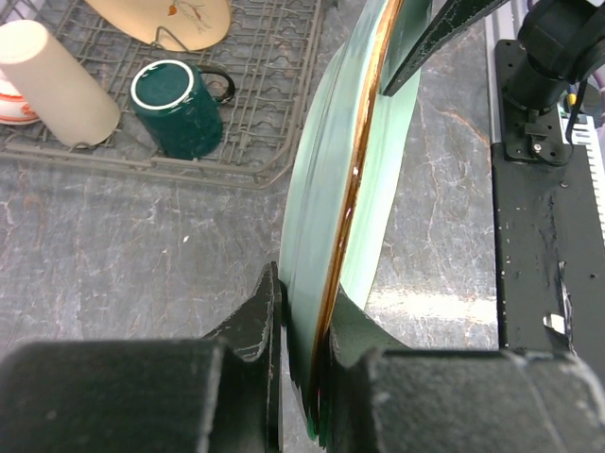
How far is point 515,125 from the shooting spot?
464mm

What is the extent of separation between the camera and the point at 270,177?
0.459m

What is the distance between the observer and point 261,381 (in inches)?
2.37

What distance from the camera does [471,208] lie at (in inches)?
17.11

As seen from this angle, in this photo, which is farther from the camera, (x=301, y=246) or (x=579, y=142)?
(x=579, y=142)

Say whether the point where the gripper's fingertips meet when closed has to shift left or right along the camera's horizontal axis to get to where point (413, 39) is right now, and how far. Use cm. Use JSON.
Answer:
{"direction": "right", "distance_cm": 4.9}

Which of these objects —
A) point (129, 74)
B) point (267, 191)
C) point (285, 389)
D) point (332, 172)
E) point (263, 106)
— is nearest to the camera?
point (332, 172)

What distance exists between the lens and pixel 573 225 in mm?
418

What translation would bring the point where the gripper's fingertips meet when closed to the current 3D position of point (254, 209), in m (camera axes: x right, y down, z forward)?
(-0.062, -0.040, 0.294)

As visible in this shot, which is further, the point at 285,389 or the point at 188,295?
the point at 188,295

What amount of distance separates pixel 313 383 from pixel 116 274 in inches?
15.52

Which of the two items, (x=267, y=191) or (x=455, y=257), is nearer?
(x=455, y=257)

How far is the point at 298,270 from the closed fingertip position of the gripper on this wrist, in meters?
0.053

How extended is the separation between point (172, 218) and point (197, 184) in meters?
0.052

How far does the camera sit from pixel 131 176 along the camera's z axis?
0.468 m

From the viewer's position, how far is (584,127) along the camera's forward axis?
1.546 ft

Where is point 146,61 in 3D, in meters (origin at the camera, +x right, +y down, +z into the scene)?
(-0.238, -0.245, 0.541)

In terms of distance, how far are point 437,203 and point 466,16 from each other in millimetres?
319

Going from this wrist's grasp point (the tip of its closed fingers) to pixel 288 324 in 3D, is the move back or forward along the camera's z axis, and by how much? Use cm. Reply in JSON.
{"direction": "back", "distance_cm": 4.3}

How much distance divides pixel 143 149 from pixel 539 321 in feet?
1.666

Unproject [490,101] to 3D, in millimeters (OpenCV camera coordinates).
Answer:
(244, -170, 493)

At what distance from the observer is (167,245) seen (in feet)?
1.409

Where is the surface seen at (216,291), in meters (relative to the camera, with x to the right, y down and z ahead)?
(-0.101, 0.070, 0.407)

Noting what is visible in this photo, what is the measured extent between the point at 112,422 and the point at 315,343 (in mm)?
62

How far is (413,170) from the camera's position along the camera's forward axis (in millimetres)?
456

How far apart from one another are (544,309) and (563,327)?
0.024m

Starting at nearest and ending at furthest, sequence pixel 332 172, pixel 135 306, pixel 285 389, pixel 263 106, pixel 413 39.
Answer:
1. pixel 332 172
2. pixel 413 39
3. pixel 285 389
4. pixel 135 306
5. pixel 263 106
